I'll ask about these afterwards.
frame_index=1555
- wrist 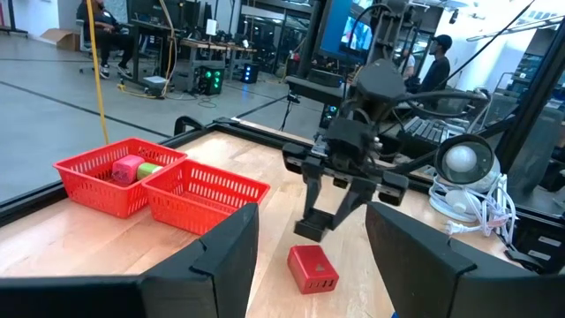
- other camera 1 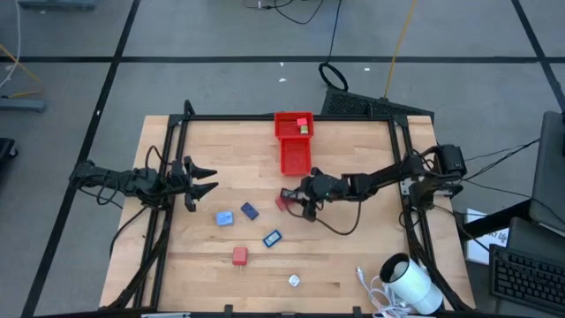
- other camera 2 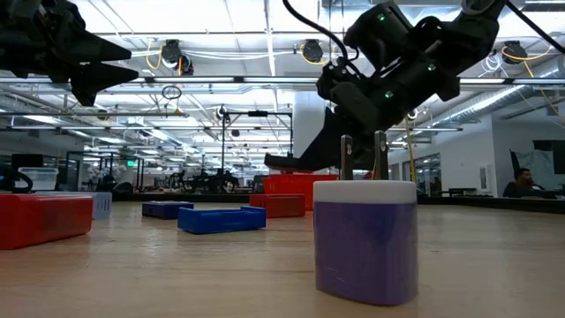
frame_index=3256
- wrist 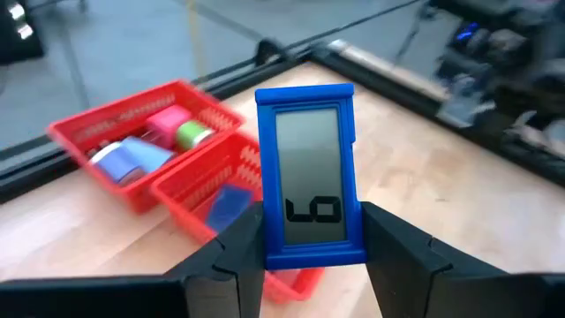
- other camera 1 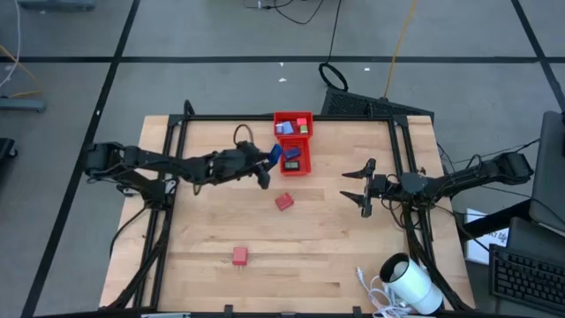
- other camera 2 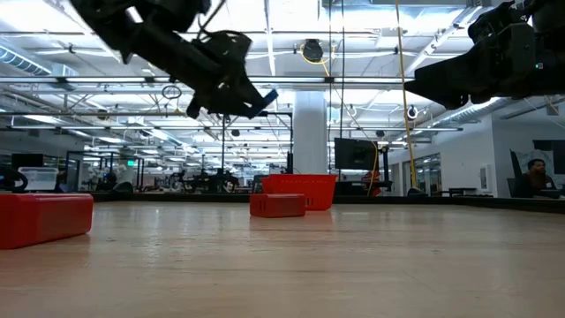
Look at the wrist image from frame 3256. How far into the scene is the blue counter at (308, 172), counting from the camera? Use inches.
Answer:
3.9 in
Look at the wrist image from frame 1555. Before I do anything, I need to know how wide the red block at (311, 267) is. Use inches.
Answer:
1.9 in
